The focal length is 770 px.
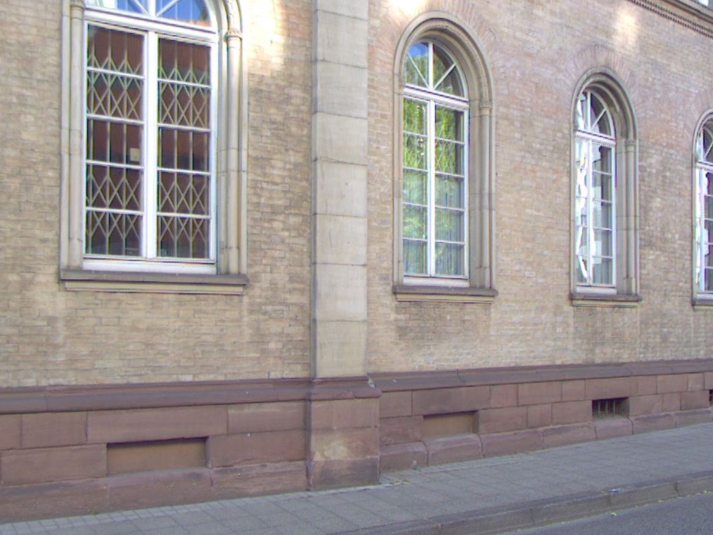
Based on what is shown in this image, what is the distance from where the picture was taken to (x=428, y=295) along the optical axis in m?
8.23

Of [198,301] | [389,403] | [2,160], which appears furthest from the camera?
[389,403]

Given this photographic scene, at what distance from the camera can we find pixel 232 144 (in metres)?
6.65

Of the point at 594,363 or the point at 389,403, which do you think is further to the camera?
the point at 594,363

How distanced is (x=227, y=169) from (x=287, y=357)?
166 centimetres

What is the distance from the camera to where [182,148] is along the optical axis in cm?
845

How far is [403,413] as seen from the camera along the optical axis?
7.80 meters

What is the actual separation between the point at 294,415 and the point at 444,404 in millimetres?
2065

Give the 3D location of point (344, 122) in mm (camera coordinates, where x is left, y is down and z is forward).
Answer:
(117, -1260, 7135)

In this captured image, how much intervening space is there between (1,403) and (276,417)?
2241mm

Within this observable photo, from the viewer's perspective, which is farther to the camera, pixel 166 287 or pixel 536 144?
pixel 536 144

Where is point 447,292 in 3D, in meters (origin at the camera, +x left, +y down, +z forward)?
(-0.98, 0.26, 8.42)

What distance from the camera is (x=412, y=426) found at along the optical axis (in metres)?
7.86

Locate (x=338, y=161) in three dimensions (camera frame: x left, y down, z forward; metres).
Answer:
(0.17, -0.92, 7.07)

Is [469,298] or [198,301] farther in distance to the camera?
[469,298]

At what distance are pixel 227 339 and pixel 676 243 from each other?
303 inches

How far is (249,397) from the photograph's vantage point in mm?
6496

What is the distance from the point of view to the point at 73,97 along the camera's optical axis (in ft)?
19.7

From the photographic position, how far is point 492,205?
29.3 feet

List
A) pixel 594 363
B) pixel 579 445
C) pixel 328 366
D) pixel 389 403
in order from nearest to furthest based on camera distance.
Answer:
pixel 328 366
pixel 389 403
pixel 579 445
pixel 594 363

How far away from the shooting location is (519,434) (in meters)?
8.89

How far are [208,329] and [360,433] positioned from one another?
65.5 inches

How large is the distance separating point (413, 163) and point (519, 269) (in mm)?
1830
